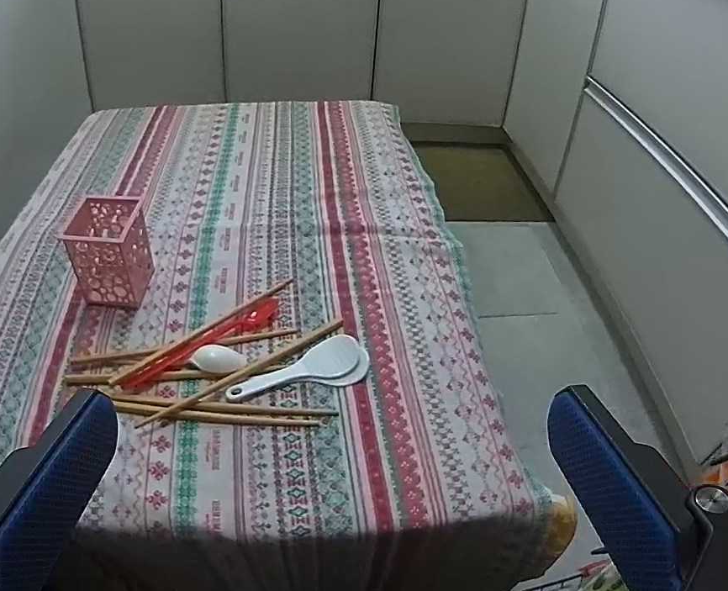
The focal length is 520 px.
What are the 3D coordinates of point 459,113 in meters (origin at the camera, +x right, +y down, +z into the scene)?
(0.284, -0.527, 1.433)

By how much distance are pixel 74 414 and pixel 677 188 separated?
0.89 metres

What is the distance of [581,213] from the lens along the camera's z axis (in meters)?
1.08

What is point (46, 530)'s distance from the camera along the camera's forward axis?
7.9 centimetres

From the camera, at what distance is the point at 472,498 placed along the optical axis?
42.1 centimetres

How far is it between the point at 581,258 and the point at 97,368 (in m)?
1.00

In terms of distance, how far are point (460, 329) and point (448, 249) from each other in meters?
0.13

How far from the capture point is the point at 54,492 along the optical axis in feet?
0.28

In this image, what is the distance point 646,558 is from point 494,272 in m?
1.08

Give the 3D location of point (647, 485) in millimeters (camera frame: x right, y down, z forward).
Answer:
(51, 35, 80)

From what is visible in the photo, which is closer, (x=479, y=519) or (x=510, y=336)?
(x=479, y=519)

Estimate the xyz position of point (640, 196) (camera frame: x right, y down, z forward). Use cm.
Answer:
(51.5, -17.1, 84.9)

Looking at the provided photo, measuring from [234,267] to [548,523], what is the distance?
0.44 meters

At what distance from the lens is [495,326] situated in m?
1.01

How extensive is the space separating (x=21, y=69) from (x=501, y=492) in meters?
1.15

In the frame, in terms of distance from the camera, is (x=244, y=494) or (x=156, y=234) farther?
(x=156, y=234)

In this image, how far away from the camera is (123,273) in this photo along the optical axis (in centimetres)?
49.8

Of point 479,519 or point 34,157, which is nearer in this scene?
point 479,519

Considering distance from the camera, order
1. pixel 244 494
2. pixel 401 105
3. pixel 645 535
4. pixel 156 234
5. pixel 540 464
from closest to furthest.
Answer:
pixel 645 535
pixel 244 494
pixel 156 234
pixel 540 464
pixel 401 105

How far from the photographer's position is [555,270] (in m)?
1.15

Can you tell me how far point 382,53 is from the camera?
127.8 centimetres

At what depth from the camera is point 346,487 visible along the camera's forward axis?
16.63 inches

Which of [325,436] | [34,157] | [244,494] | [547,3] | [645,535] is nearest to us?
[645,535]
